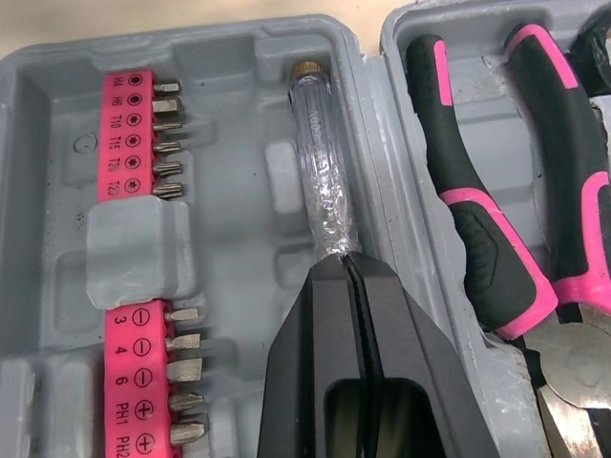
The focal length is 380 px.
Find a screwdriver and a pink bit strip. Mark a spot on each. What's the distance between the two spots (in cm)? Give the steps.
Screwdriver: pixel (510, 293), depth ≈ 10.0 cm
Pink bit strip: pixel (546, 301), depth ≈ 9.8 cm
Offset in the image plane ≈ 0.9 cm
Depth offset = 10.0 - 9.8 = 0.2 cm
Distance = √(offset in the image plane² + depth offset²) = √(0.9² + 0.2²) = 0.9 cm
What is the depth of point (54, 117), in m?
0.133
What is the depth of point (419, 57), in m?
0.127
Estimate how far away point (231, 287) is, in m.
0.112
